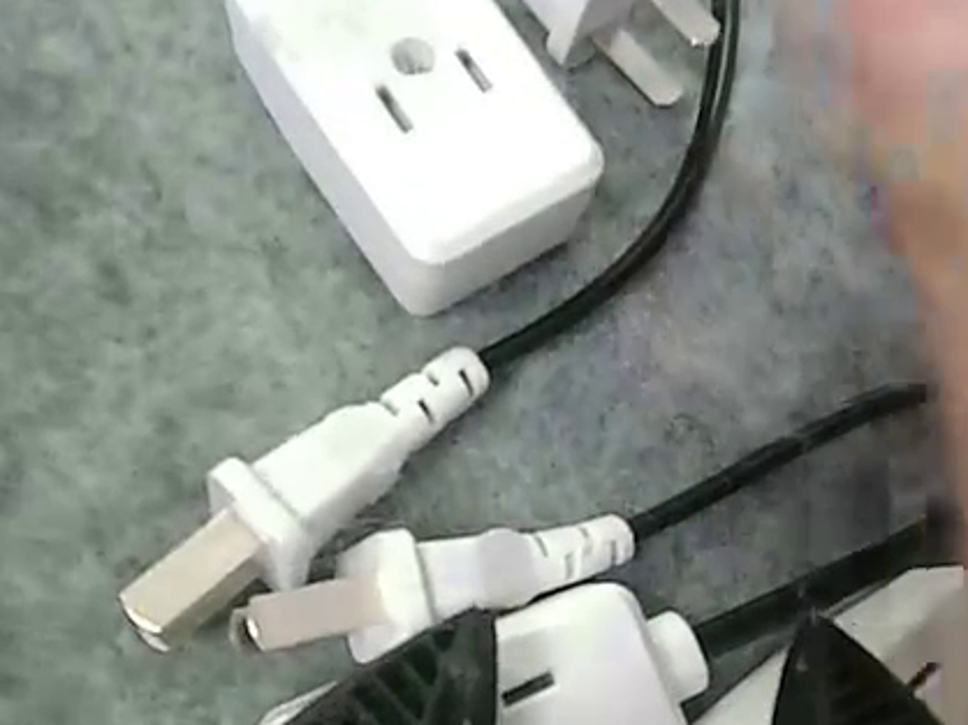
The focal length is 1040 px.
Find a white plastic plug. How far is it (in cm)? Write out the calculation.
Pixel: (408, 96)
Endpoints: (300, 157), (504, 16)
Apparent size = √((504 − 300)² + (157 − 16)²) = 248 px
Real size ≈ 3.3 cm
Depth = focal length × real size / apparent size = 1040 × 3.3 / 248 = 13.8 cm
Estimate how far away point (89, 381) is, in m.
0.134
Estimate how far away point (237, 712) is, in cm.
13.4
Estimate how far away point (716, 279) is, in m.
0.163
